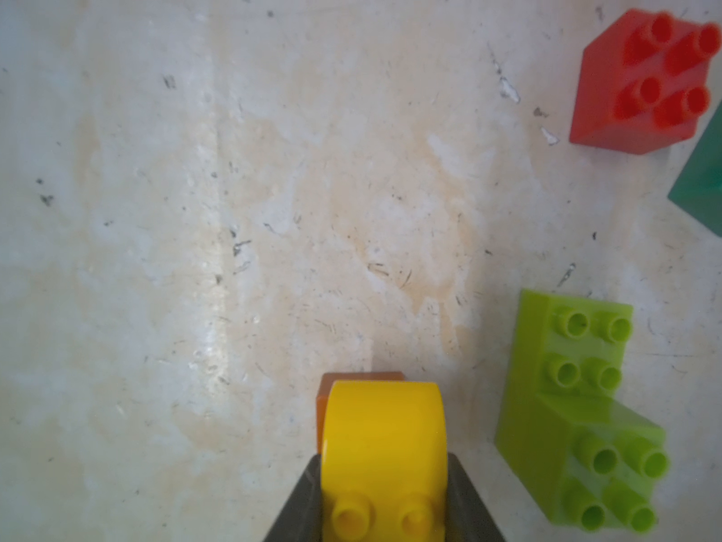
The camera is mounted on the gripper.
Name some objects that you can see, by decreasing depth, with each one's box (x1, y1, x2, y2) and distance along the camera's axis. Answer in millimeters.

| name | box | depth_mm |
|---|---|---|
| lime green toy block | [505, 290, 633, 399] | 104 |
| lime green toy block | [495, 394, 669, 533] | 86 |

